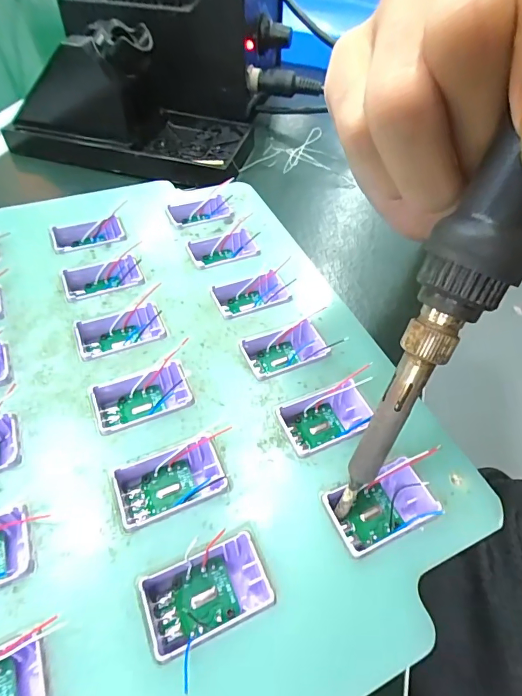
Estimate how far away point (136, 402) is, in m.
0.14
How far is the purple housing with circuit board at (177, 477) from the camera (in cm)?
12.8
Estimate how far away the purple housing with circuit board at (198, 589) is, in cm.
11.1
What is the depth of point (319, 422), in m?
0.14
